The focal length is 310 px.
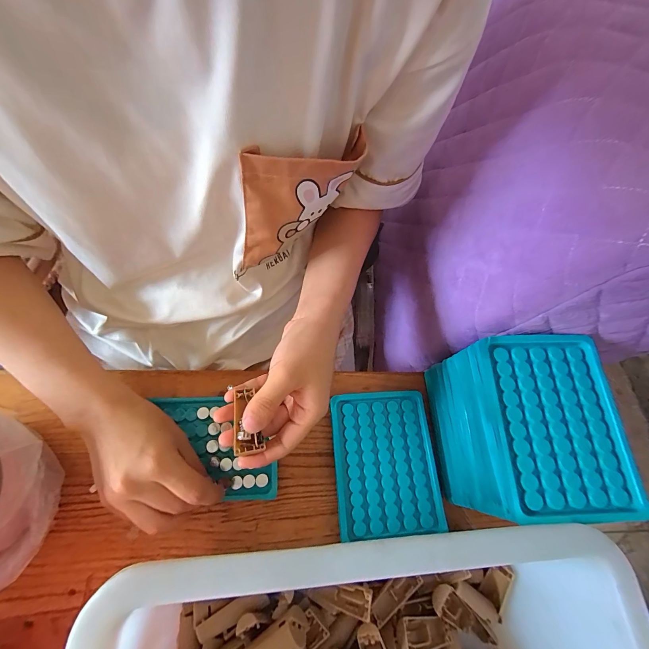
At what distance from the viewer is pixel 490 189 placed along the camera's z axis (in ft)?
0.887

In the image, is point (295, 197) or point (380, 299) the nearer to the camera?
point (295, 197)

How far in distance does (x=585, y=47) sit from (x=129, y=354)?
1.609 ft

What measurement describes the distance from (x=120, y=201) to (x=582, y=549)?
0.380m

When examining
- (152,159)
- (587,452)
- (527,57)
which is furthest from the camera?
(527,57)

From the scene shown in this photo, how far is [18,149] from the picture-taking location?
6.94 inches

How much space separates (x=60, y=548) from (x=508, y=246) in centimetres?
44.2

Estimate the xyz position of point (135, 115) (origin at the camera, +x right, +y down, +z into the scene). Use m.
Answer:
(-0.109, -0.121, 0.179)

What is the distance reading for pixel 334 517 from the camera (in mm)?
291

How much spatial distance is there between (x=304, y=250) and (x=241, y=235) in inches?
4.08

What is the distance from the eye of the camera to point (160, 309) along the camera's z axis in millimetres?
303

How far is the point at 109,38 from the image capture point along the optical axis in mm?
153

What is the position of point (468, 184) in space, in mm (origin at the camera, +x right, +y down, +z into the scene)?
(137, -134, 296)

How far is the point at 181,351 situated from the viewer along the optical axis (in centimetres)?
33.4

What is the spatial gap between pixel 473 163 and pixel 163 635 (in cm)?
44.6

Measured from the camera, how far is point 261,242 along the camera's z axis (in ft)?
0.838

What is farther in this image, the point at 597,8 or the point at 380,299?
the point at 380,299

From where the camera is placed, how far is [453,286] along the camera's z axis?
303 millimetres

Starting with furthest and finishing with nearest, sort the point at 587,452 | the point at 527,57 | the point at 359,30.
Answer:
the point at 527,57 → the point at 587,452 → the point at 359,30

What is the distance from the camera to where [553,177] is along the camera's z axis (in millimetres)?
219

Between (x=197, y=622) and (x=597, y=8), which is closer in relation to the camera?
(x=197, y=622)

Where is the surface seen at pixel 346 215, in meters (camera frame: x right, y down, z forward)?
(0.024, -0.118, 0.334)

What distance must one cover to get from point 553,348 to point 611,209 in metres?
0.113
